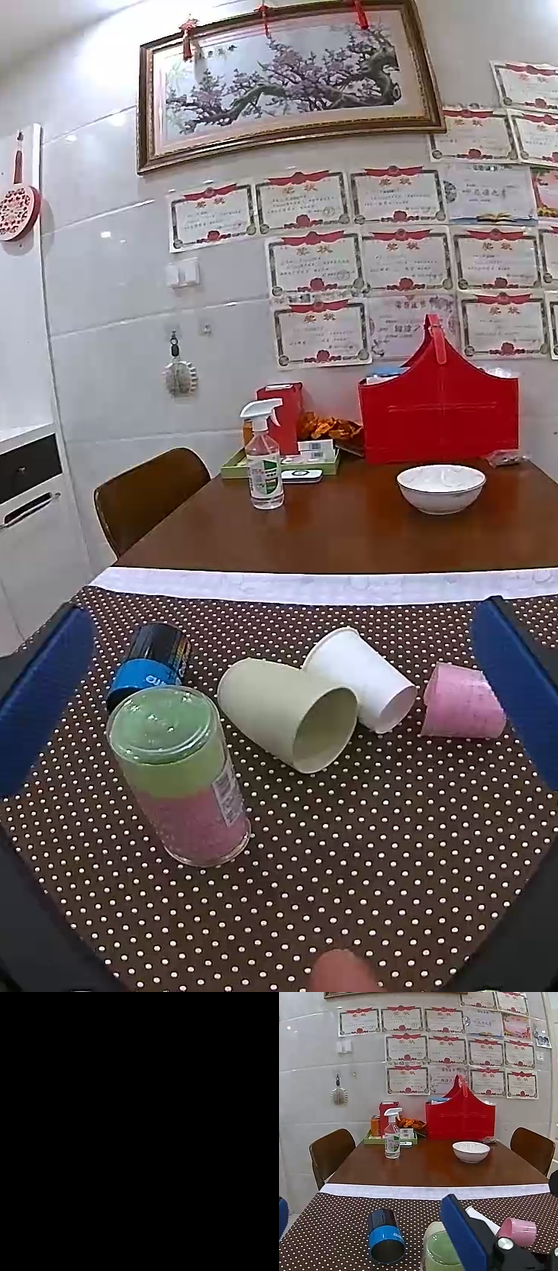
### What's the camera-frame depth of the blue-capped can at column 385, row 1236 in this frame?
36 cm

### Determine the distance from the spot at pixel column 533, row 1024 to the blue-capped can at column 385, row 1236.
170 cm

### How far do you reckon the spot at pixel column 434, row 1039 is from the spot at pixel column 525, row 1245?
129 cm

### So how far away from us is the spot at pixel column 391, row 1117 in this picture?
95 cm

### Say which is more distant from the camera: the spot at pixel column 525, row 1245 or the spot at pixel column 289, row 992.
the spot at pixel column 289, row 992

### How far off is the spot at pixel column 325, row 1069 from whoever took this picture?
136 cm

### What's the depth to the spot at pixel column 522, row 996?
131 cm

